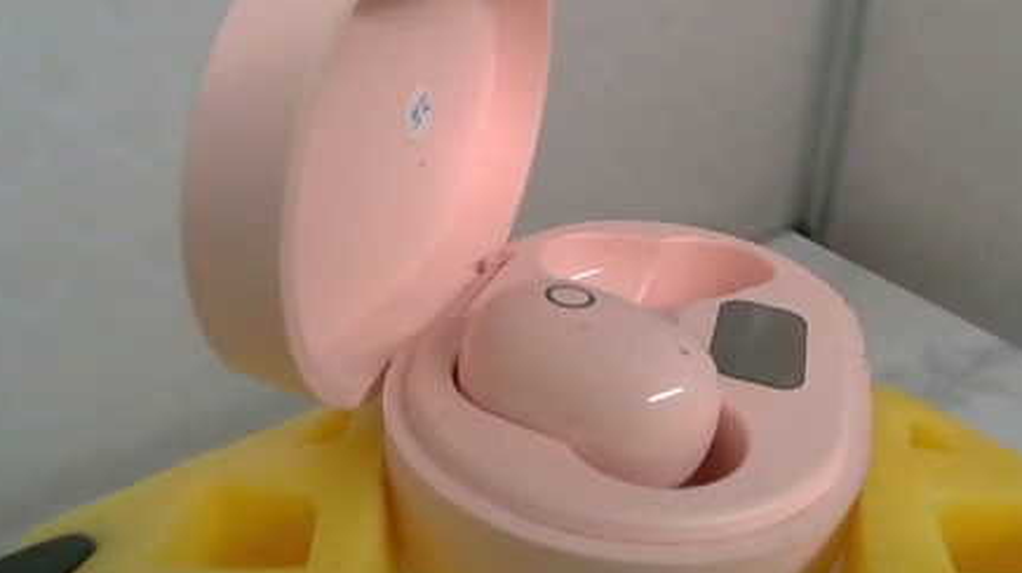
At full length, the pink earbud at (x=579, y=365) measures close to 0.02 metres.
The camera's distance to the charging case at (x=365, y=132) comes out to 0.08 metres.
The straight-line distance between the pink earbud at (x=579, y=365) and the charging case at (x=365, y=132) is 0.03 metres.
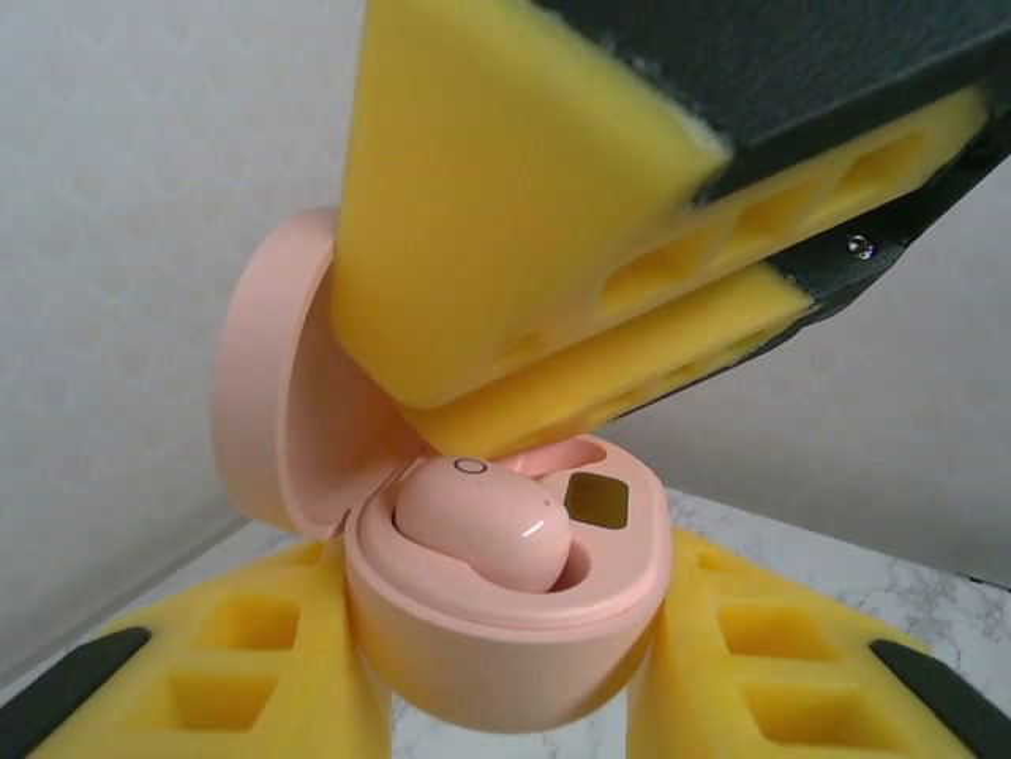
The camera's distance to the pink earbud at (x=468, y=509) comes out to 0.07 metres.
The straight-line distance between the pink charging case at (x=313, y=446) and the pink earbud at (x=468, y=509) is 0.02 metres.
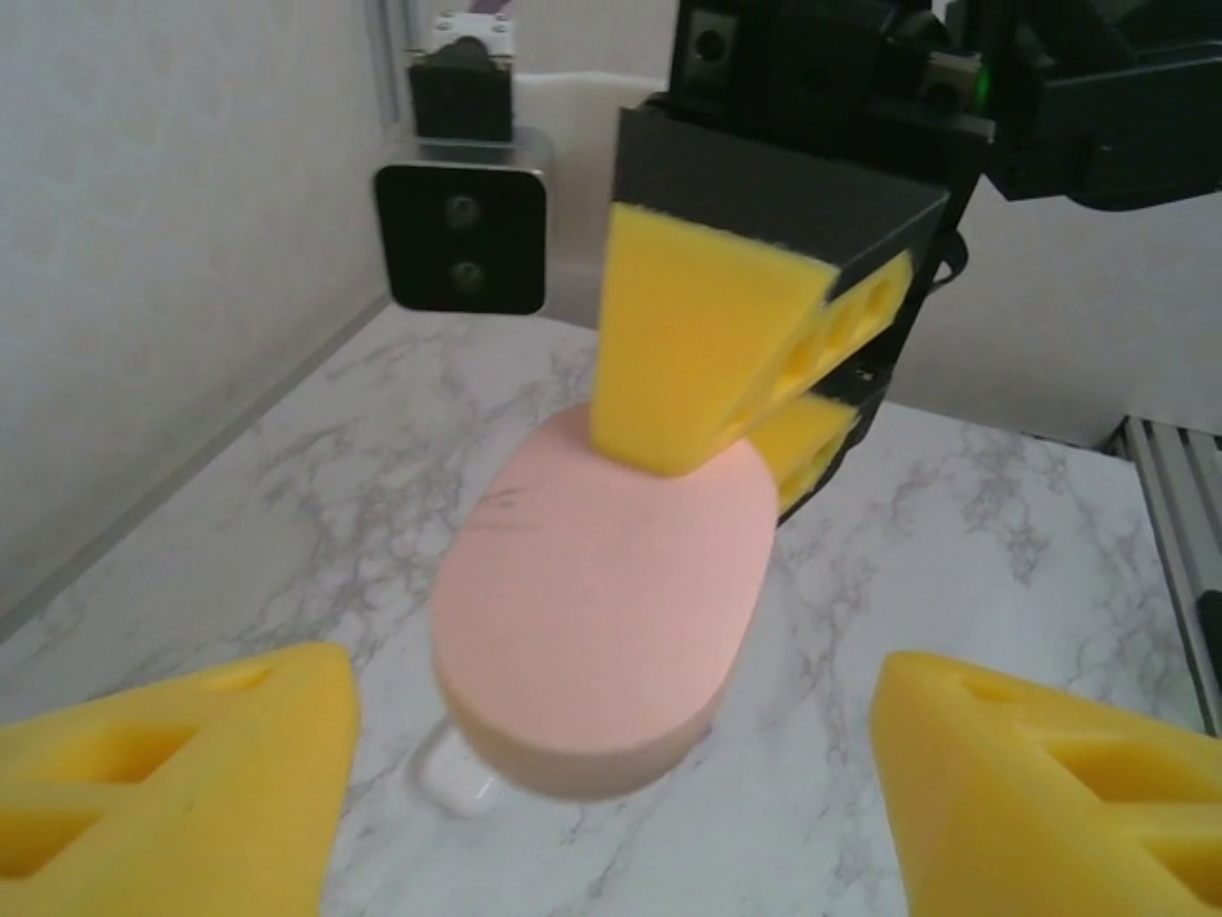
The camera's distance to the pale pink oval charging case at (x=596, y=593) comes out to 0.09 metres.
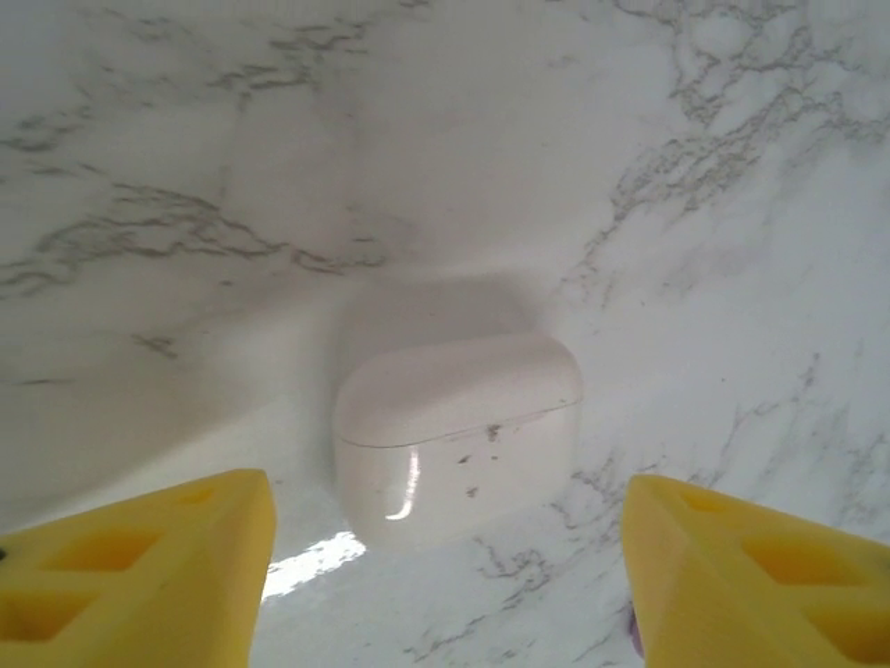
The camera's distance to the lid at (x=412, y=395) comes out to 0.11 metres.
